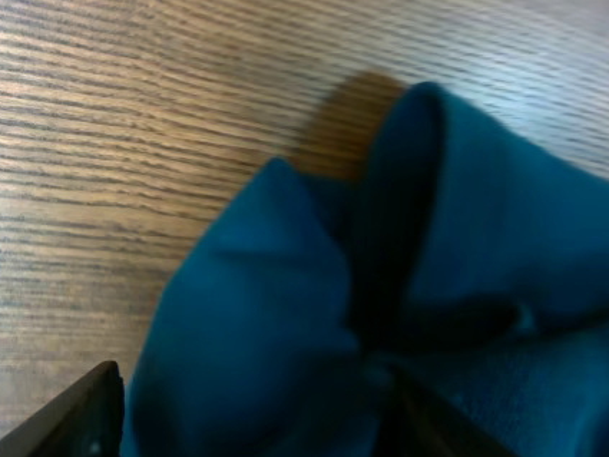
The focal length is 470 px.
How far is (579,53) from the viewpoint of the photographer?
150 mm

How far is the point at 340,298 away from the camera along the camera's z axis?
12.0 centimetres

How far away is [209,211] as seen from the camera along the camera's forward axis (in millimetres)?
124

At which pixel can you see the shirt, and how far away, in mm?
(483, 291), 147 mm

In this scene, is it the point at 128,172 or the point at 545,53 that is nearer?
the point at 128,172

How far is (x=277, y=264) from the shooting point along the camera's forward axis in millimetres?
115

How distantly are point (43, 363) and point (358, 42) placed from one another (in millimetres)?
121

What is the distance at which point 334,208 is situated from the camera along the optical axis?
0.432ft

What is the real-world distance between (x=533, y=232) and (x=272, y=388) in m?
0.096

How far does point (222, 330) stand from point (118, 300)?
1.44 inches

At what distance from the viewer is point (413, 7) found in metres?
0.125

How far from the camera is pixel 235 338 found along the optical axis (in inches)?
4.13

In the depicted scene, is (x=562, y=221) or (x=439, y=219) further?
(x=562, y=221)

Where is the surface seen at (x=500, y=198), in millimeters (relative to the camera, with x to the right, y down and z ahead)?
(55, -9, 139)

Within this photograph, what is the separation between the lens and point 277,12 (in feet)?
0.369

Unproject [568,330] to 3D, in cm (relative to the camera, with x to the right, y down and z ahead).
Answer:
(8.7, 3.4, 16.5)

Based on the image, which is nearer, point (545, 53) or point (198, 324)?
point (198, 324)
